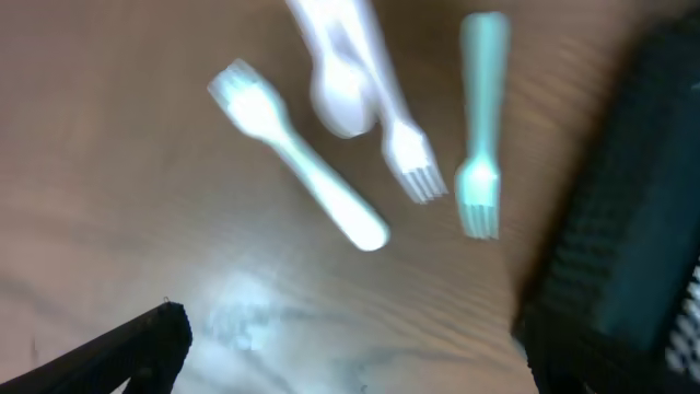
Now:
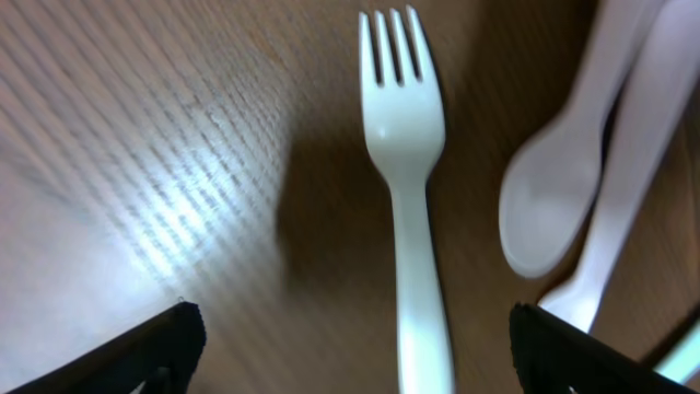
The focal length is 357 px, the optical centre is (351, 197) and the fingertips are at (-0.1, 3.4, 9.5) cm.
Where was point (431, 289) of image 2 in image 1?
[330, 177]
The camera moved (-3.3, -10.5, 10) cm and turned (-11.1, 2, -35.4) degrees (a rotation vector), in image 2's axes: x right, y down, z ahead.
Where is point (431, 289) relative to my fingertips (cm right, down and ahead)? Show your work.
In image 1: (330, 177)
Lens distortion: small
Without the rotation = (330, 177) rotated by (11.1, -2, 35.4) degrees = (355, 98)
Disparity in y = 98 - 289 = -191 px
Pixels from centre = 98 - 197 = -99 px
Depth = (focal length × move down - pixels from centre × move ahead) / disparity = (357 × (-10.5) - (-99) × 10) / (-191) = (-3748.5 - (-990)) / (-191) = -2758.5 / (-191) = 14.4 cm
Right of the camera = (x - centre x) × depth / focal length = (431 - 351) × 14.4 / 357 = 3.2 cm
Down from the camera = (y - centre y) × depth / focal length = (289 - 197) × 14.4 / 357 = 3.7 cm
From the fingertips = (right, down, depth) - fingertips = (3.2, 3.7, 14.4) - (-0.1, 3.4, 9.5) = (3.3, 0.3, 4.9) cm
Between the fingers? no
